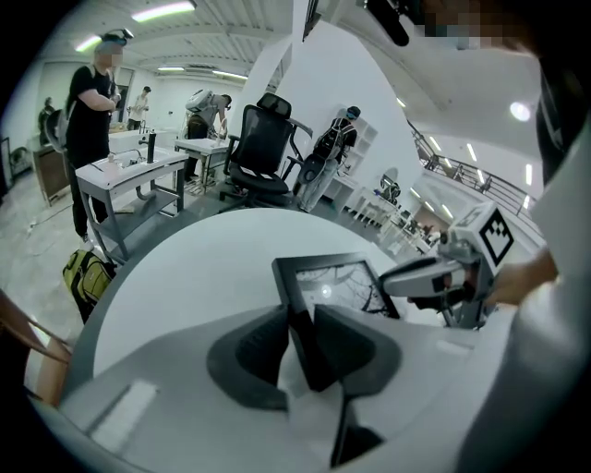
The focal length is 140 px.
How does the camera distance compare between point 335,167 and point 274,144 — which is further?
point 335,167

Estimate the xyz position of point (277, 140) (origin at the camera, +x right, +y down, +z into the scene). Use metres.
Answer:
(-0.221, -0.989, 1.264)

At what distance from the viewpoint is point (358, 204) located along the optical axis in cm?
327.8

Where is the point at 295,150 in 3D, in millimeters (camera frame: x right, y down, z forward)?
(-34, -1022, 1490)

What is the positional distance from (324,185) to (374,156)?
1.686 m

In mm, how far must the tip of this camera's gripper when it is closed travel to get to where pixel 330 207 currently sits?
3116

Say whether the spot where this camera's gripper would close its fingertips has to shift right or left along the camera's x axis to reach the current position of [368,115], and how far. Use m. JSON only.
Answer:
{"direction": "right", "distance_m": 1.394}

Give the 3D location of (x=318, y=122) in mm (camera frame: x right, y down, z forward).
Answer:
(361, -2150, 2176)

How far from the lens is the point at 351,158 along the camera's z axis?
2640 millimetres

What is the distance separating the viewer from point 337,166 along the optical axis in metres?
1.965

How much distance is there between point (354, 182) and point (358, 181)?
563 millimetres

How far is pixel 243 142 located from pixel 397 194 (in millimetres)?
3412

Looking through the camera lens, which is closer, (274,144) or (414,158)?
(274,144)

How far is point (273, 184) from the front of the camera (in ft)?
3.768

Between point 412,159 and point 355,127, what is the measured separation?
1913 mm

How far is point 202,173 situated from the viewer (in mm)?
1409

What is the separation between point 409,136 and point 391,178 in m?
1.175

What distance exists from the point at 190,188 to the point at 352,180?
8.900 feet

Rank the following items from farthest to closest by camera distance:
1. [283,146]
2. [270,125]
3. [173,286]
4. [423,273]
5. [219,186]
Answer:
1. [219,186]
2. [283,146]
3. [270,125]
4. [423,273]
5. [173,286]

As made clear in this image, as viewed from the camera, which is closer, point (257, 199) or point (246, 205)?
point (246, 205)

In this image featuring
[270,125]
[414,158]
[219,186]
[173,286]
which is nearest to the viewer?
[173,286]

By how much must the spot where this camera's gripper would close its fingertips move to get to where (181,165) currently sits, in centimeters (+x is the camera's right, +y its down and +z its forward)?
(-90.5, -59.5, 69.9)

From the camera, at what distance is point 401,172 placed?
293.1cm

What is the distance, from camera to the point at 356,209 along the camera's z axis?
3.333m

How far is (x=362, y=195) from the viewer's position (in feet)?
10.113

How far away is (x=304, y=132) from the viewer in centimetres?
142.7
